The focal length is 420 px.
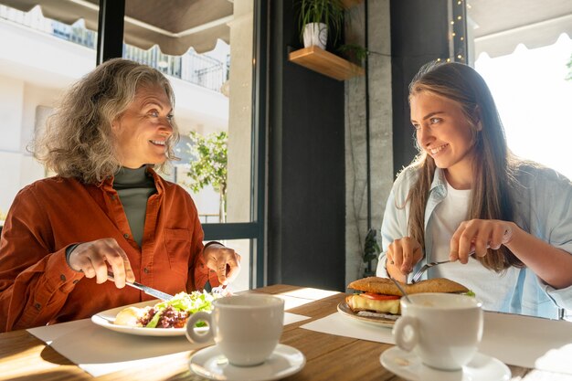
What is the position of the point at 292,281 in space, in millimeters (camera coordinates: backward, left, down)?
(-2961, -49, 649)

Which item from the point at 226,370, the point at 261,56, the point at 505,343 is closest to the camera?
the point at 226,370

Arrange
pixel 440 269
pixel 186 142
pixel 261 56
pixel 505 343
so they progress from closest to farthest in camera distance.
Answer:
pixel 505 343, pixel 440 269, pixel 186 142, pixel 261 56

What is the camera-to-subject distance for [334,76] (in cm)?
338

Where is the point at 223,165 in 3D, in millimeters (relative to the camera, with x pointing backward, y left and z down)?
(-2852, 428, -169)

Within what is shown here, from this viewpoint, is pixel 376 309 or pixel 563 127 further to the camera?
pixel 563 127

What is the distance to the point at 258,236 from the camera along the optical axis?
9.54 ft

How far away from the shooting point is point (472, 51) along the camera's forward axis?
3018mm

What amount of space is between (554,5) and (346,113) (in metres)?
1.57

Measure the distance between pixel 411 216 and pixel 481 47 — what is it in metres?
1.99

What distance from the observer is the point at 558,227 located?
1.37 metres

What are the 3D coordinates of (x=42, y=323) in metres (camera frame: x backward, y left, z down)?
(-1.08, 0.63, 0.34)

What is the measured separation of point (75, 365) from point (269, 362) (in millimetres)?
319

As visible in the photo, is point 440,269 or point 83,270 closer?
point 83,270

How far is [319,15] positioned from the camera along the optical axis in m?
3.00

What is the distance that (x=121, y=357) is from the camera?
715mm

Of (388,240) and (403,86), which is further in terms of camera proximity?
(403,86)

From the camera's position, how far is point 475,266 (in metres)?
1.45

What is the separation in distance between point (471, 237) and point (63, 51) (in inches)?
78.5

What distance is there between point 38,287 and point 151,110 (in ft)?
2.43

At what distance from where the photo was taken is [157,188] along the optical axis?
151 cm

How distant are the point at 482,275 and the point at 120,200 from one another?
1263mm

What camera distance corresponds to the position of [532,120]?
2.71 meters
